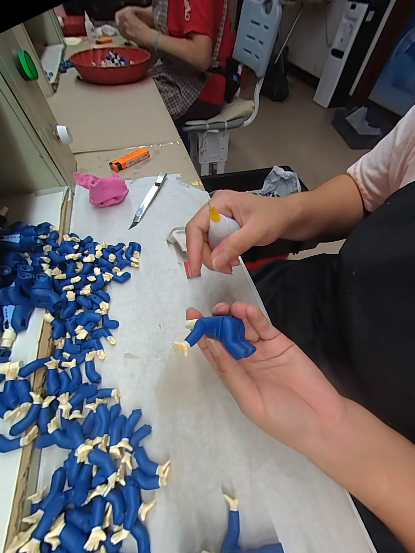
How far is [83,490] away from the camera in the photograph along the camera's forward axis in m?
0.144

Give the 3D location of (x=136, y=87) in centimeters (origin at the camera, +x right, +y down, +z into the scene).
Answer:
(-21.9, -58.5, 65.6)

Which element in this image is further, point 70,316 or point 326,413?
point 70,316

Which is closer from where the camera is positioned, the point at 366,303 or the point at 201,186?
the point at 366,303

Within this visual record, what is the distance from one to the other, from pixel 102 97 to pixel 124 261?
674 mm

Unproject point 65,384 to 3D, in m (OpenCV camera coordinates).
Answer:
(-0.130, 0.099, 0.194)

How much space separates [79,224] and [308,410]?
351mm

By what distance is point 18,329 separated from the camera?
0.206m

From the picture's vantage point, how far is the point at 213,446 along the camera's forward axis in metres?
0.177

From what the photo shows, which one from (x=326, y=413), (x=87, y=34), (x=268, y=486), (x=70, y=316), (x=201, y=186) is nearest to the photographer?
(x=326, y=413)

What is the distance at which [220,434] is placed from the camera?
0.182m

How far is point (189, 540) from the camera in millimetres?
149

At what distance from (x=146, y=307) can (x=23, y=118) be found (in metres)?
0.280

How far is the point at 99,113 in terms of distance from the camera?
67.3cm

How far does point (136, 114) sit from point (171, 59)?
34.6cm

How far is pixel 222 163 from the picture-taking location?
124.6cm

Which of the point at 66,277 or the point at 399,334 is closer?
the point at 399,334

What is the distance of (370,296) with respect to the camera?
17.9cm

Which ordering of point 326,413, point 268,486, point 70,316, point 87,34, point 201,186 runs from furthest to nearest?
point 87,34
point 201,186
point 70,316
point 268,486
point 326,413

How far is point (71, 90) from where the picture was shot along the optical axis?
0.631m

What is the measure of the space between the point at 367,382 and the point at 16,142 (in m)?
0.477

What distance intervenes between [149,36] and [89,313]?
1068 millimetres

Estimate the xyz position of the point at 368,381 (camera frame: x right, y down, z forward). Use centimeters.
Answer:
(13.3, 8.7, 17.5)
